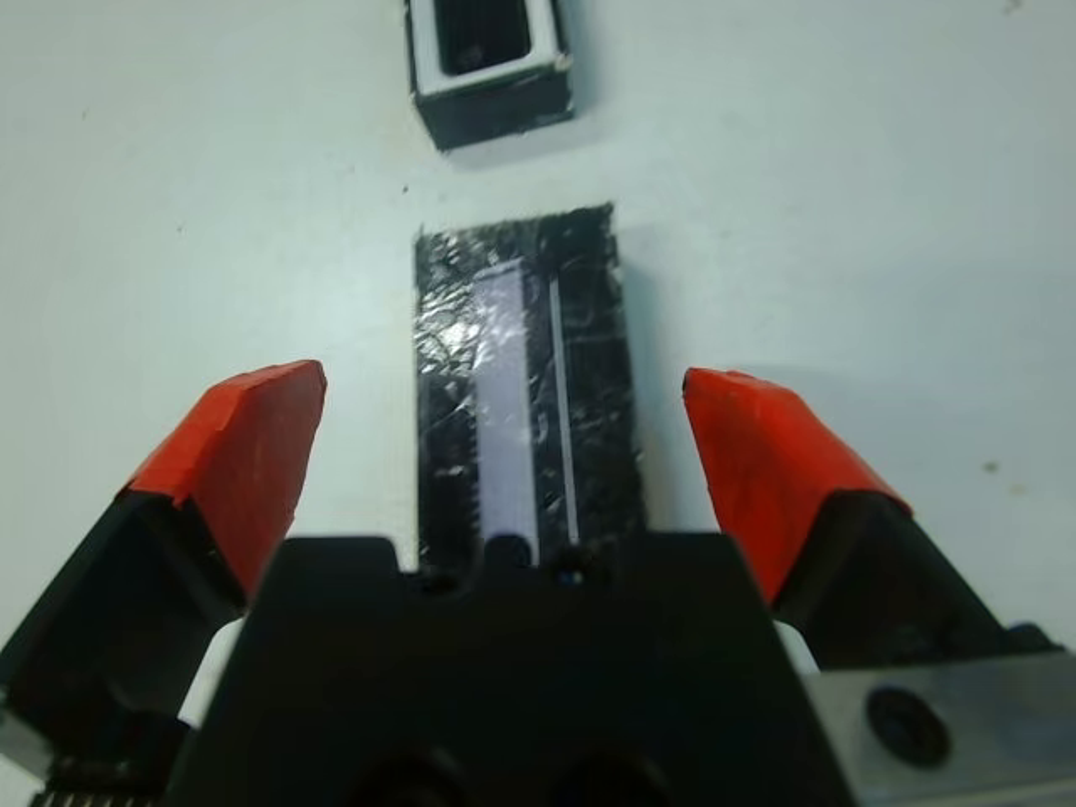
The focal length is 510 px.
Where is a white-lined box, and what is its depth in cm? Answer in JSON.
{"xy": [486, 59], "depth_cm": 15.4}
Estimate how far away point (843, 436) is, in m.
0.126
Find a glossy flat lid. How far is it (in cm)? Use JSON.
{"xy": [523, 377], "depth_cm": 12.8}
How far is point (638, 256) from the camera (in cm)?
15.0
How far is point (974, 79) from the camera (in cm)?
14.0
